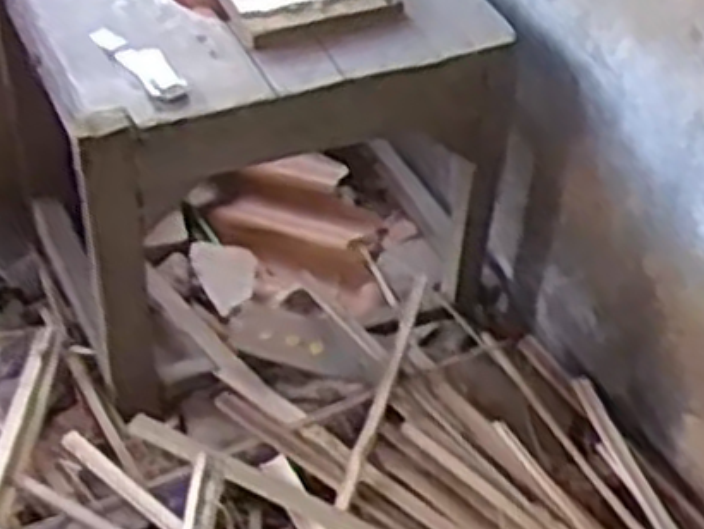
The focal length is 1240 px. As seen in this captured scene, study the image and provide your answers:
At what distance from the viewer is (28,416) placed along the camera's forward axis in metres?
1.247

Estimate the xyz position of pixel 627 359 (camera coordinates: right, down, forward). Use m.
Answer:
(0.279, 0.097, 1.254)

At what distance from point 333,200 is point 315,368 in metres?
0.266

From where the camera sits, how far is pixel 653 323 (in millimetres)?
1185

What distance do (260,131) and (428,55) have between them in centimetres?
16.9

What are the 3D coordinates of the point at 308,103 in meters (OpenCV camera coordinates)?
(-0.038, -0.138, 1.063)

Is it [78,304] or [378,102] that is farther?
[78,304]

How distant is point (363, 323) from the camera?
134.9cm

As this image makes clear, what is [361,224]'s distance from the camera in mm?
1472

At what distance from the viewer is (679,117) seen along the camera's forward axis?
1.029m

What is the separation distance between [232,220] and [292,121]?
51.3 centimetres

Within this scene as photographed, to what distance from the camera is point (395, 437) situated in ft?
4.065

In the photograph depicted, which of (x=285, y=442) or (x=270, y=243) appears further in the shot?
(x=270, y=243)

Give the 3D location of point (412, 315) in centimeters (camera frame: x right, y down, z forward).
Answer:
(6.6, 5.4, 134.1)

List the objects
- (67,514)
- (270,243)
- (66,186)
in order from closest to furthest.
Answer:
(67,514), (66,186), (270,243)

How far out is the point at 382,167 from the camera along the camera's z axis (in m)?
1.564

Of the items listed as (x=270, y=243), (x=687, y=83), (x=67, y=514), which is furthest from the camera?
(x=270, y=243)

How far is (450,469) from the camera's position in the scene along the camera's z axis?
1.216 meters

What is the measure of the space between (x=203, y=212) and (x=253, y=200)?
0.210 ft

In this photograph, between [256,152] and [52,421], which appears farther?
[52,421]

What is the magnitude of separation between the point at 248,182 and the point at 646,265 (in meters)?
0.561

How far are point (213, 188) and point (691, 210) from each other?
66.7 centimetres

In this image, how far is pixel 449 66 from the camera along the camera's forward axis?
1.102m
